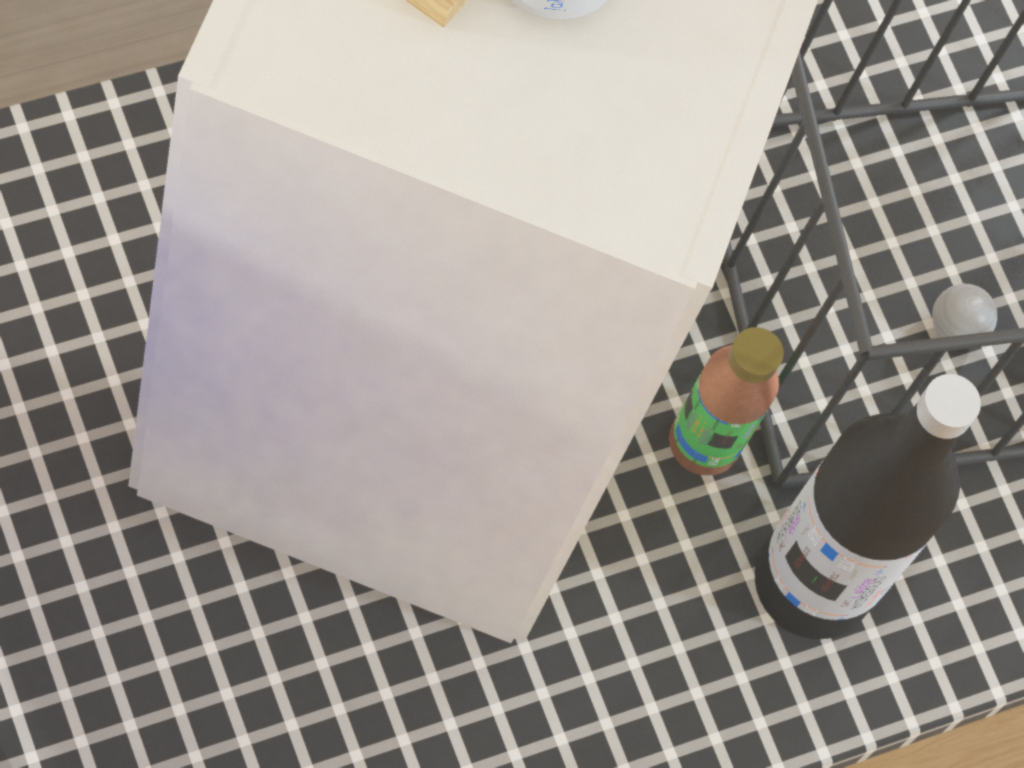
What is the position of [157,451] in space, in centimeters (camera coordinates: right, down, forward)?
(-20.4, 3.9, 179.6)

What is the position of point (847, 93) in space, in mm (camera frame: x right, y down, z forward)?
(216, -187, 2007)

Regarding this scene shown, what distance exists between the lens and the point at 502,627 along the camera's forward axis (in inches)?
73.03

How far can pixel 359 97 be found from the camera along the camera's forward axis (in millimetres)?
1397

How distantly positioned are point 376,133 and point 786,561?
54.8 centimetres

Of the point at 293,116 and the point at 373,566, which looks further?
the point at 373,566

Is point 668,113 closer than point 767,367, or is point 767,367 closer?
point 668,113

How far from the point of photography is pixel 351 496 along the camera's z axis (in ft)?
5.750

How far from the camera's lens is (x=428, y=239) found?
1.436 m

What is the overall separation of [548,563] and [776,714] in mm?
224

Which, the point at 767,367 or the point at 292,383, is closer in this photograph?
the point at 292,383

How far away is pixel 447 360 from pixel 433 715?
1.207ft

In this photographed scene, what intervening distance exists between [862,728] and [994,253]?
1.114 ft

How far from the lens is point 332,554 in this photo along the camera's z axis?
1.845 m

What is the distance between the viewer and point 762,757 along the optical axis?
1.871 m

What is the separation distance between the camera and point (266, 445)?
172.9 cm

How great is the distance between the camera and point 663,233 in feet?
4.578
